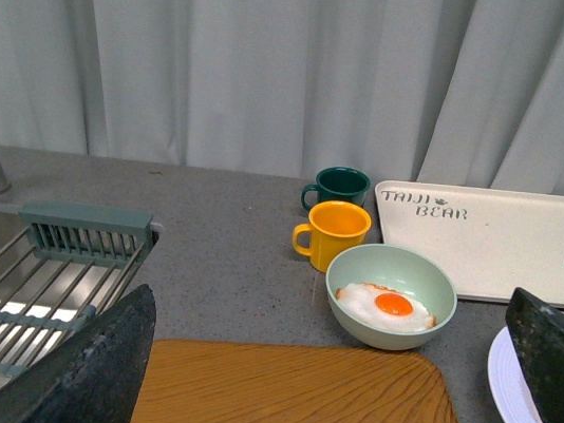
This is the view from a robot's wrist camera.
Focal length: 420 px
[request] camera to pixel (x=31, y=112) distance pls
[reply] 749 millimetres.
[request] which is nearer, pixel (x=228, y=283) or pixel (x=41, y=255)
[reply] Pixel (x=228, y=283).
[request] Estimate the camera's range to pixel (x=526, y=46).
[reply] 588 millimetres.
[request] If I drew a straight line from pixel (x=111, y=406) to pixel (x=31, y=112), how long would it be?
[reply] 813 millimetres.
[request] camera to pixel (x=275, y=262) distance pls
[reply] 546 millimetres.
